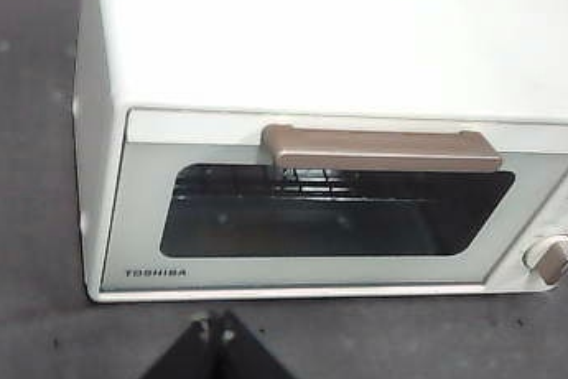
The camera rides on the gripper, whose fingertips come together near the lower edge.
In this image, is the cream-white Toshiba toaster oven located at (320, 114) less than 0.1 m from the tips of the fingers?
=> nope
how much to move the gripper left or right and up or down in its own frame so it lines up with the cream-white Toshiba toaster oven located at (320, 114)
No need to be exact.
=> It's 0.05 m to the right and 0.03 m down in the gripper's frame.
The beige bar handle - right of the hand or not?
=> yep
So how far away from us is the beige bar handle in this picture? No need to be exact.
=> The depth is 0.39 m.
